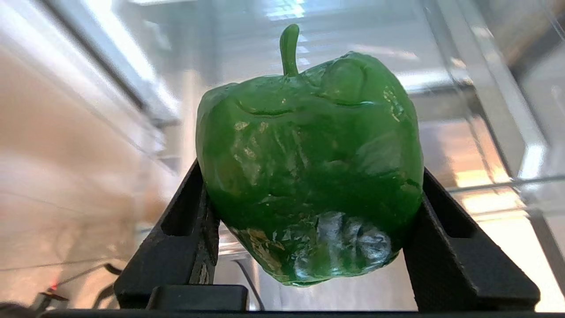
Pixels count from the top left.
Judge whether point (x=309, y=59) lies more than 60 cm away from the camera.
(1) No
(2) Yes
(1) No
